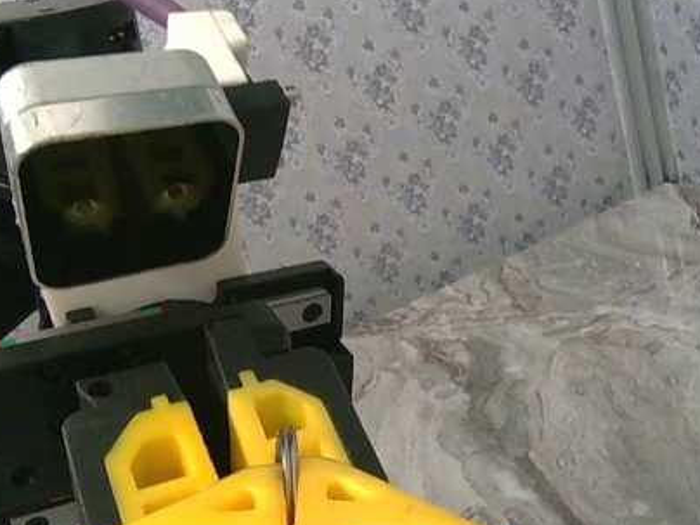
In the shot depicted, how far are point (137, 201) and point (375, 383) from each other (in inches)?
21.11

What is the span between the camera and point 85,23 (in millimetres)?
193

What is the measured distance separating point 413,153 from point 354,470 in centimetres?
70.9

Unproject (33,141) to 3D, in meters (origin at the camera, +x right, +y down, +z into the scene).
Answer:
(-0.055, -0.021, 0.112)

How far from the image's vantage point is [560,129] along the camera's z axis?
32.61 inches

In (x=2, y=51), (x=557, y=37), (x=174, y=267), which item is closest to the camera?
(x=174, y=267)

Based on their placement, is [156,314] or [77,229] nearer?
[77,229]

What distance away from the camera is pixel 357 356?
0.703m

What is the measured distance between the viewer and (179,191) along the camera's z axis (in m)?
0.137

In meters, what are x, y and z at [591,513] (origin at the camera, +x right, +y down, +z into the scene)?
(0.153, 0.160, 0.452)

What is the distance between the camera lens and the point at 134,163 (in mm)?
125

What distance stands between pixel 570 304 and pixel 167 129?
0.600m

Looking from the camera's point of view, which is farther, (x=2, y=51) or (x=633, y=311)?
(x=633, y=311)

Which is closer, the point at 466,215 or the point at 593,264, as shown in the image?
the point at 593,264

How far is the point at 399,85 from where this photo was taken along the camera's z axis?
748 millimetres

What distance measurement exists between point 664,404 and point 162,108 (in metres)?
0.491

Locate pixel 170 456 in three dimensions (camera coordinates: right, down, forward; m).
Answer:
(-0.034, 0.037, 0.127)

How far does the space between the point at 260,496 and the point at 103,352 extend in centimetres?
8.2

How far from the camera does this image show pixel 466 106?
781 mm

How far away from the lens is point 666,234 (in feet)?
2.376

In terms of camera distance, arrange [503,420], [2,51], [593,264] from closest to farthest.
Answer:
[2,51], [503,420], [593,264]

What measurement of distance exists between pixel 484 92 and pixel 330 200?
0.707 feet

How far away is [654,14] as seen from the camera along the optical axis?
0.781 m
